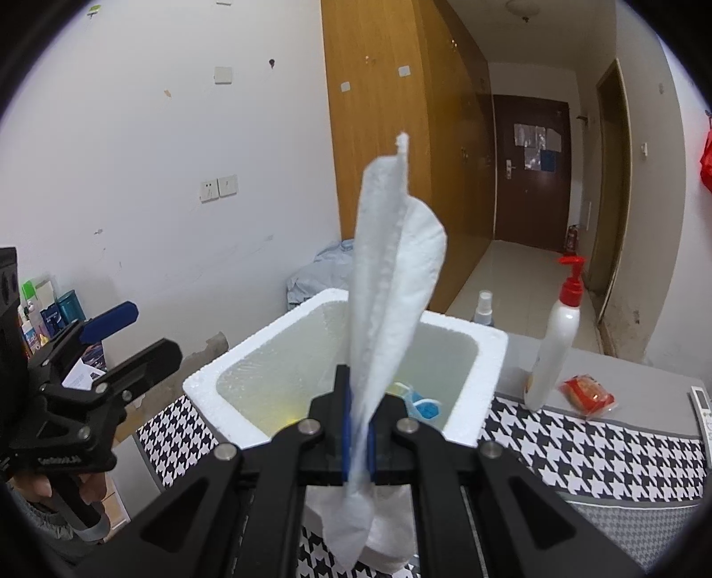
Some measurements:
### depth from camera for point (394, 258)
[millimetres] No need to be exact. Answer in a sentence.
Its depth is about 83 mm.

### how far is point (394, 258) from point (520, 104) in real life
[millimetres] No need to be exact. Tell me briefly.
Roughly 3907 mm.

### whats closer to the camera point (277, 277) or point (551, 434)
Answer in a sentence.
Point (551, 434) is closest.

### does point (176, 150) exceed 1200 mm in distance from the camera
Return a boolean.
false

